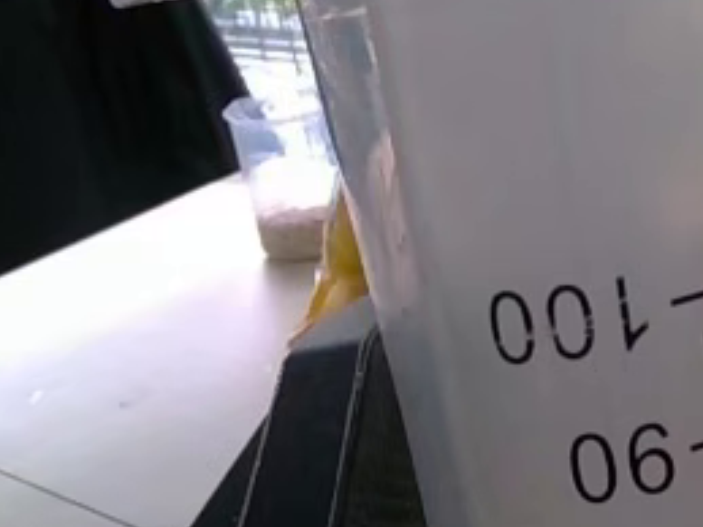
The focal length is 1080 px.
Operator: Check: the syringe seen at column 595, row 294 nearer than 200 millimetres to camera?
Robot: Yes
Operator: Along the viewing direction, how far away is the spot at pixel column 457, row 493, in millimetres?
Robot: 80 millimetres
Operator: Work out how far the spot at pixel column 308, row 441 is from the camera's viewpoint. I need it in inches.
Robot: 3.0 inches
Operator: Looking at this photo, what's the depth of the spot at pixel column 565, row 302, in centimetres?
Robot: 7.1 centimetres
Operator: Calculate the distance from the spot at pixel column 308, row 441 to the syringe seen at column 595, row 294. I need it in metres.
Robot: 0.023 metres
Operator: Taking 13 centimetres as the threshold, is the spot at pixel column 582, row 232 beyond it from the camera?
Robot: No
